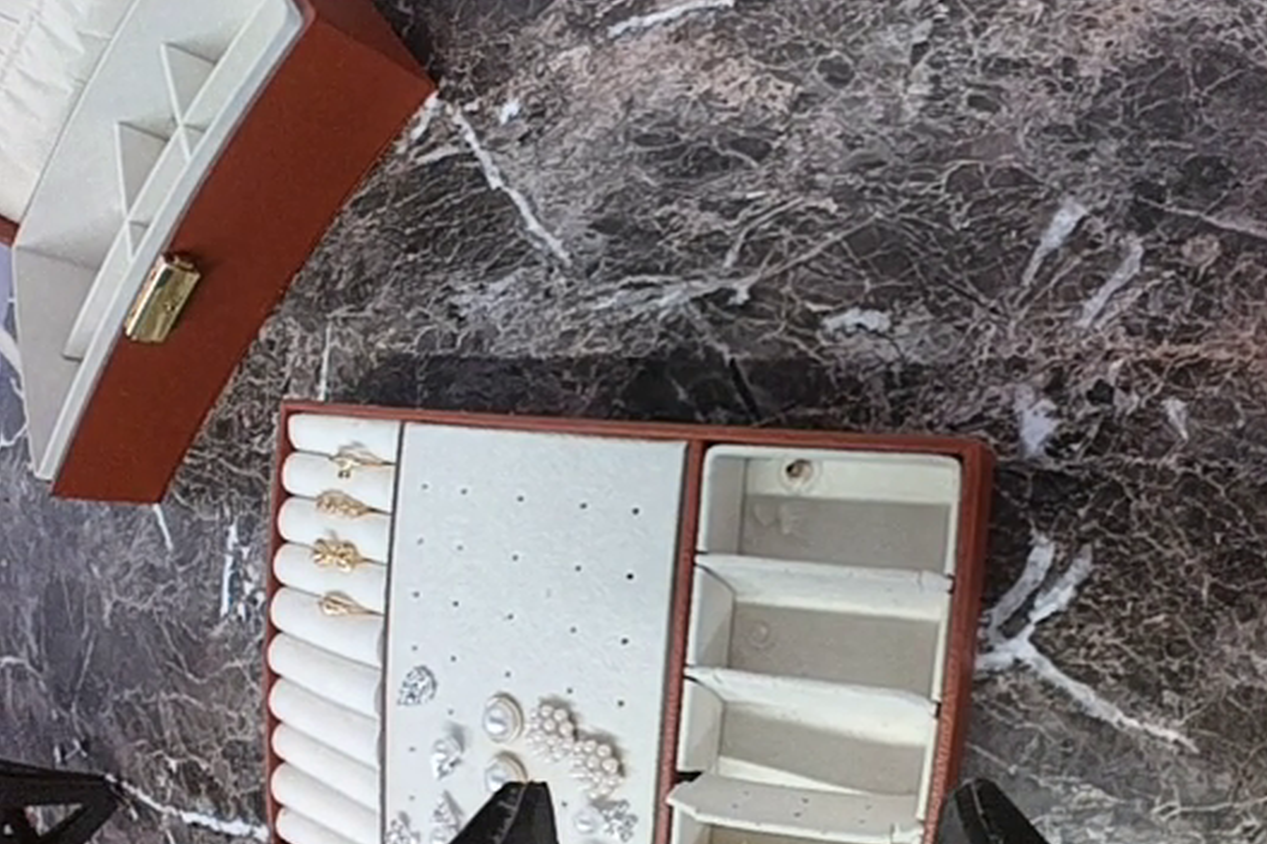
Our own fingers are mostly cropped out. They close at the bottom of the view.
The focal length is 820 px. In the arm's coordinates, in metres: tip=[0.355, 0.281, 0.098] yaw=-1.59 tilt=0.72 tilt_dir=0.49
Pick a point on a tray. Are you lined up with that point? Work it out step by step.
Tray: pixel (598, 435)
Going straight down, the gripper lands at: (879, 718)
Offset right in the image ~ -0.063 m
Offset up in the image ~ 0.060 m
Image right, in the arm's axes = (cos(yaw), sin(yaw)) = (cos(-1.59), sin(-1.59)) = (-0.019, -1.000)
Image up, in the arm's axes = (-sin(yaw), cos(yaw)) = (1.000, -0.019)
Move = offset right * image right + offset up * image up = -0.063 * (-0.019, -1.000) + 0.060 * (1.000, -0.019) = (0.061, 0.062) m
Target = tip + move = (0.355, 0.281) + (0.061, 0.062) = (0.416, 0.343) m
Length of the move = sqrt(0.061**2 + 0.062**2) = 0.087 m
Lined up (within 0.02 m)? 0.087 >= 0.02, so no
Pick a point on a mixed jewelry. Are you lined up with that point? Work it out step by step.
Mixed jewelry: pixel (553, 720)
Going straight down, the gripper lands at: (879, 718)
Offset right in the image ~ -0.076 m
Offset up in the image ~ -0.006 m
Image right, in the arm's axes = (cos(yaw), sin(yaw)) = (cos(-1.59), sin(-1.59)) = (-0.019, -1.000)
Image up, in the arm's axes = (-sin(yaw), cos(yaw)) = (1.000, -0.019)
Move = offset right * image right + offset up * image up = -0.076 * (-0.019, -1.000) + (-0.006) * (1.000, -0.019) = (-0.005, 0.076) m
Target = tip + move = (0.355, 0.281) + (-0.005, 0.076) = (0.350, 0.357) m
Length of the move = sqrt((-0.005)**2 + 0.076**2) = 0.076 m
Lined up (within 0.02 m)? 0.076 >= 0.02, so no
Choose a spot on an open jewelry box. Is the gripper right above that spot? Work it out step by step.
Open jewelry box: pixel (262, 145)
Going straight down, the gripper lands at: (879, 718)
Offset right in the image ~ -0.189 m
Offset up in the image ~ 0.158 m
Image right, in the arm's axes = (cos(yaw), sin(yaw)) = (cos(-1.59), sin(-1.59)) = (-0.019, -1.000)
Image up, in the arm's axes = (-sin(yaw), cos(yaw)) = (1.000, -0.019)
Move = offset right * image right + offset up * image up = -0.189 * (-0.019, -1.000) + 0.158 * (1.000, -0.019) = (0.162, 0.186) m
Target = tip + move = (0.355, 0.281) + (0.162, 0.186) = (0.517, 0.467) m
Length of the move = sqrt(0.162**2 + 0.186**2) = 0.247 m
Lined up (within 0.02 m)? 0.247 >= 0.02, so no
